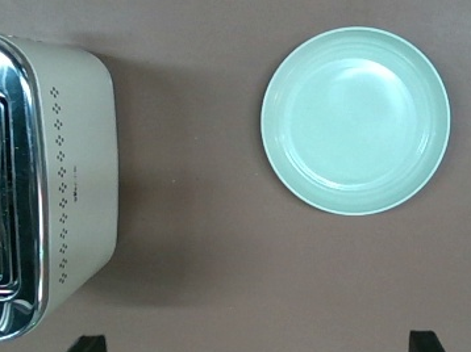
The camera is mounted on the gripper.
If the toaster slid a bit leftward in the camera's view, would the room between it and the gripper become smaller or larger?
[A] smaller [B] larger
[B] larger
For someone standing in front of the camera and facing it, is the plate near [355, 114] to their left or right?
[A] right [B] left
[B] left
If this image were rotated 180 degrees, which side of the toaster would the gripper be on, right or left?
[A] left [B] right
[A] left
